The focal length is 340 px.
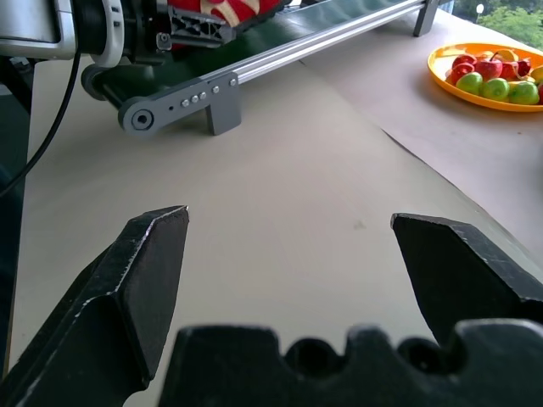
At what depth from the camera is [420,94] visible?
1.508ft

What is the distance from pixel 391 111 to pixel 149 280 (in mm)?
427

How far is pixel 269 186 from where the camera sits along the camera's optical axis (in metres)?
0.325

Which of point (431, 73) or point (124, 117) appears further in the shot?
point (431, 73)

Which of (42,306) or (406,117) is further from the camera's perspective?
(406,117)

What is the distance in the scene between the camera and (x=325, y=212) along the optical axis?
30.3 cm

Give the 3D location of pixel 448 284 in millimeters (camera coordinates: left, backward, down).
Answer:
(-42, -77, 19)

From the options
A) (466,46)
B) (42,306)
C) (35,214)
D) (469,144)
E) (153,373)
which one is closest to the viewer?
(153,373)

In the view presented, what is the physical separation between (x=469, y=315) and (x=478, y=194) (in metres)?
0.302

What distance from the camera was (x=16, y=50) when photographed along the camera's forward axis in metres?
0.209

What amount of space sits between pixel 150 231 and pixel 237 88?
1.072ft

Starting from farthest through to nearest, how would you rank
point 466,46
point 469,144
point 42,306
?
1. point 466,46
2. point 469,144
3. point 42,306

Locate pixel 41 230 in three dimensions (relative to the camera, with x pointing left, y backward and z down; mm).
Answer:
(194, -284, 24)

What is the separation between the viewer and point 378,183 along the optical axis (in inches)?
13.08

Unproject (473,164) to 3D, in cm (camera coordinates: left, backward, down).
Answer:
(-22.1, -35.4, -4.1)

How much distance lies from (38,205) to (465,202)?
1.304ft

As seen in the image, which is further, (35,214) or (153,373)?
(35,214)

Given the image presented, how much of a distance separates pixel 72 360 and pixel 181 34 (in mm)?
280

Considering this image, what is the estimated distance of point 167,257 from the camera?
0.082 metres

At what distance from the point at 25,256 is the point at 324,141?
0.306 metres

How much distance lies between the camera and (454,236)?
0.242 feet

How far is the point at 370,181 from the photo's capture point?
33.3 centimetres

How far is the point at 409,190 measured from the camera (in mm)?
325
